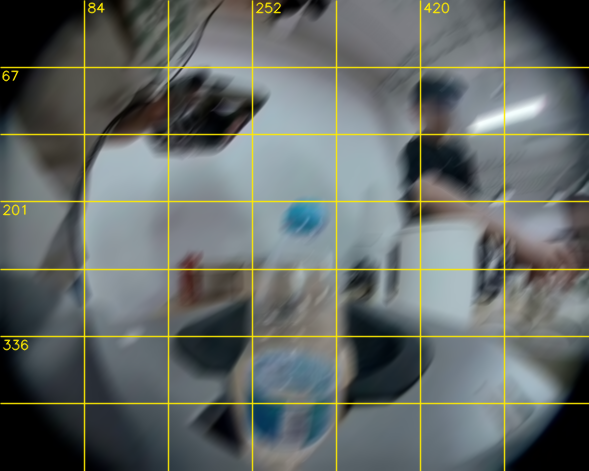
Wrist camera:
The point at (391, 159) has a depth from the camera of 40.2 inches.
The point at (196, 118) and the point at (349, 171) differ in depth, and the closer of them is the point at (196, 118).
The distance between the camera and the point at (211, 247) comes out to 17.4 inches.
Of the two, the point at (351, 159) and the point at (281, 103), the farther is the point at (351, 159).
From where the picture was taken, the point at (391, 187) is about 37.5 inches away.
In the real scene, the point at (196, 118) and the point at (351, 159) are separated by 33.8 inches, point to point.
